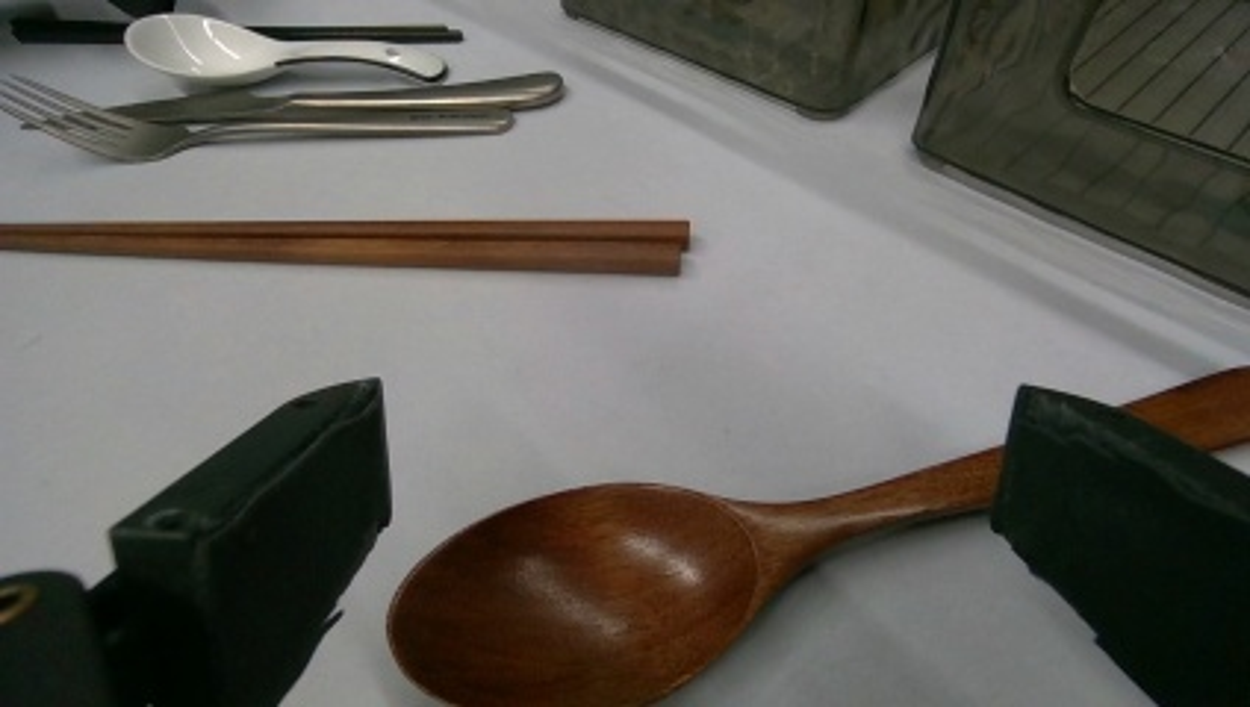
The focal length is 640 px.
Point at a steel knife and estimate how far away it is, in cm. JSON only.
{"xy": [535, 89], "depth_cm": 23.5}
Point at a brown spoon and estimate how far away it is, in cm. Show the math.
Position in the image: (579, 602)
Opposite edges: (690, 492), (706, 665)
Span in pixels = √((706 − 690)² + (665 − 492)²) = 174 px
Real span ≈ 3.0 cm
Distance from the camera = focal length × real span ÷ span in pixels = 640 × 3.0 ÷ 174 = 11.0 cm
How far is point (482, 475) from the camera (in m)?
0.143
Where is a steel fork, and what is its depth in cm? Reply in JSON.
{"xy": [116, 136], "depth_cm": 24.9}
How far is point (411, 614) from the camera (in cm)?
11.0
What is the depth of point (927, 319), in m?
0.157
